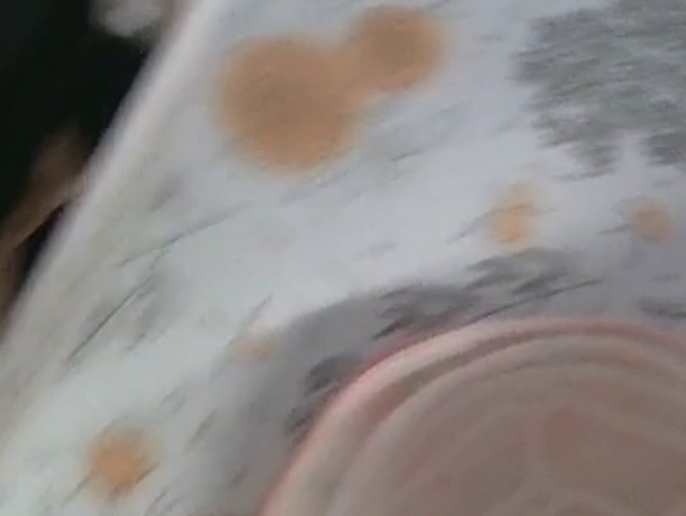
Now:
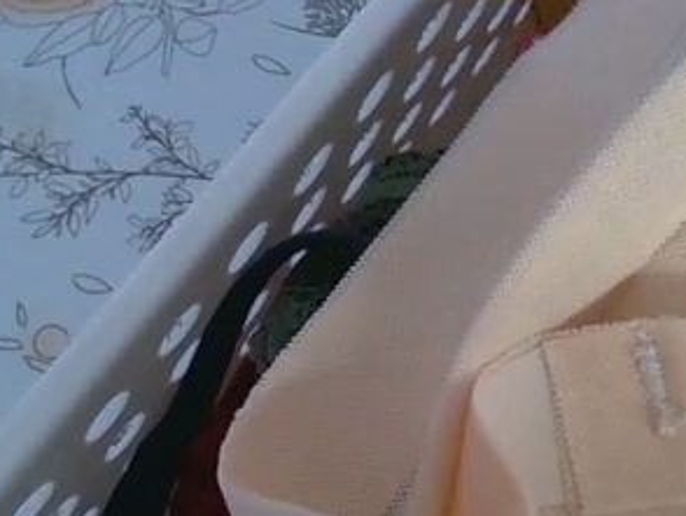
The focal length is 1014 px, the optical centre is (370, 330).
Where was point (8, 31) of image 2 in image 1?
out of view
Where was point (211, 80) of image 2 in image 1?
out of view
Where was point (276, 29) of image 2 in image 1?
out of view
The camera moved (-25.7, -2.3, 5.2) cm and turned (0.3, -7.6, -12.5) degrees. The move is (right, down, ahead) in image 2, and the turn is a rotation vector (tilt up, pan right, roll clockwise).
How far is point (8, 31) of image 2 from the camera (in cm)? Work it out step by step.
In image 1: out of view, so can't triangulate
Depth ≈ 21.9 cm
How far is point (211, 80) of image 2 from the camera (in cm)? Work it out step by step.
In image 1: out of view, so can't triangulate
Depth ≈ 22.2 cm
